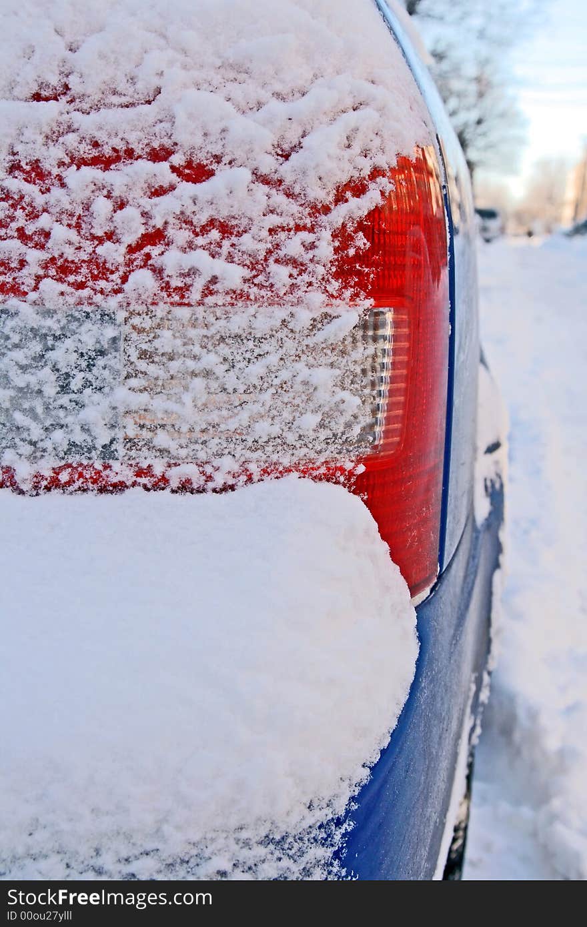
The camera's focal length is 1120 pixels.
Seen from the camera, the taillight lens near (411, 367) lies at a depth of 48.6 centimeters.
